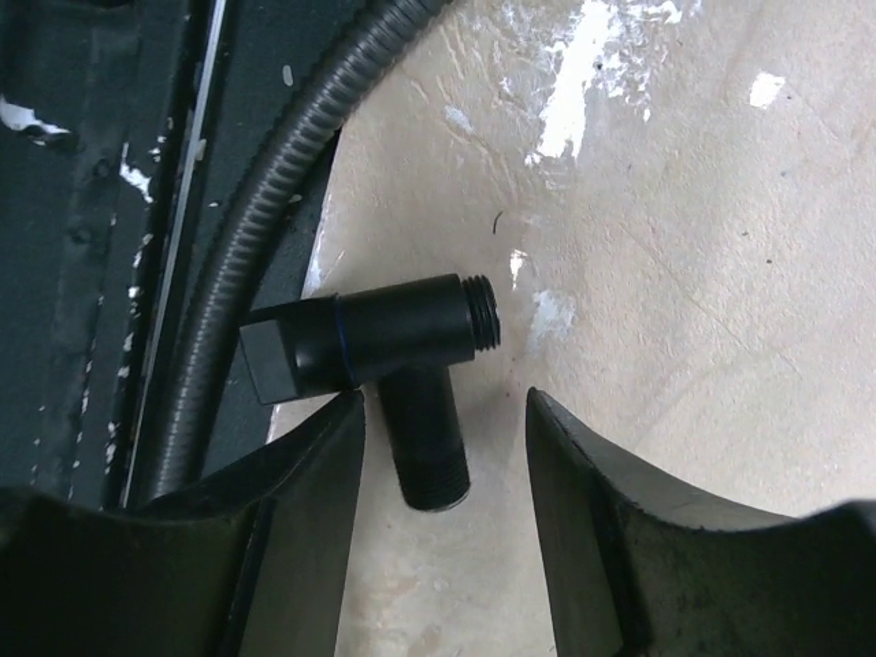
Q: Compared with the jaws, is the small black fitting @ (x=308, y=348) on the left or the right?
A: I'm going with left.
